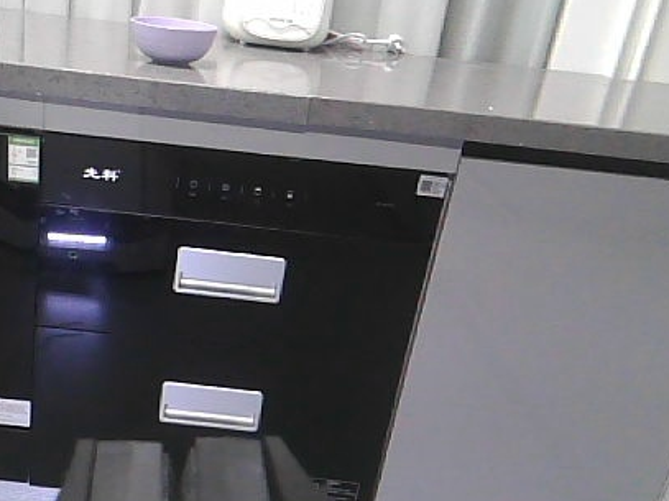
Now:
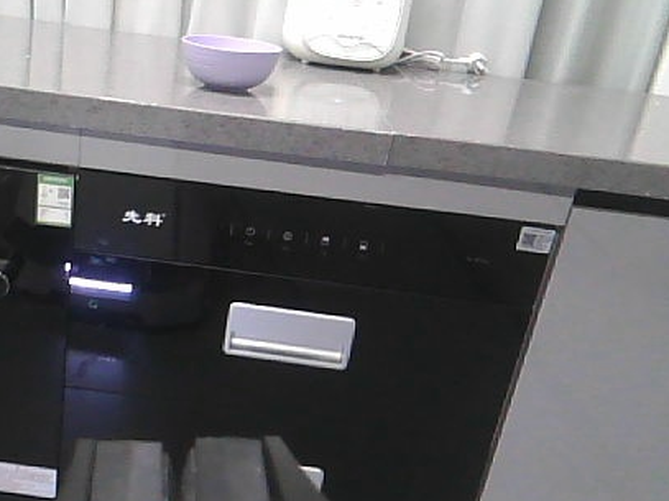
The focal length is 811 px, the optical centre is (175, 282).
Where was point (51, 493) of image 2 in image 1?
[26, 424]
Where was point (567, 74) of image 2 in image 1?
[475, 54]
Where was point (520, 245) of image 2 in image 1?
[419, 191]
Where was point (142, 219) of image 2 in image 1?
[100, 175]
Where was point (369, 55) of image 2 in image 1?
[298, 35]
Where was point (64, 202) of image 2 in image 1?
[32, 161]
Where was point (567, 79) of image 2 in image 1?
[475, 58]
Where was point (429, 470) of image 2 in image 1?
[352, 390]
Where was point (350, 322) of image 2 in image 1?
[281, 262]
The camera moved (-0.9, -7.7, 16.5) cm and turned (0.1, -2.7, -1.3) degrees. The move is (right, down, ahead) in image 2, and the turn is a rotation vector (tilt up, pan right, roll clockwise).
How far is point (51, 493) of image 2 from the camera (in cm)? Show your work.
In image 1: (26, 424)
Lens distortion: small
With the camera's turn undone = (26, 424) rotated by (-0.1, 2.7, 1.3) degrees = (62, 421)
Disparity in y = 421 - 493 = -72 px
Pixels from centre = 421 - 282 = 139 px
Depth = (focal length * move down - pixels from centre * move ahead) / disparity = (811 * (-7.7) - 139 * 16.5) / (-72) = (-6244.7 - 2293.5) / (-72) = -8538.2 / (-72) = 118.6 cm
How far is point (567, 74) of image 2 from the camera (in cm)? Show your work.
In image 1: (475, 54)
Lens distortion: small
With the camera's turn undone = (475, 54) rotated by (-0.1, 2.7, 1.3) degrees = (524, 59)
Disparity in x = 524 - 567 = -43 px
Pixels from centre = 524 - 175 = 349 px
Depth = (focal length * move right - pixels from centre * move ahead) / disparity = (811 * (-0.9) - 349 * 16.5) / (-43) = (-729.9 - 5758.5) / (-43) = -6488.4 / (-43) = 150.9 cm
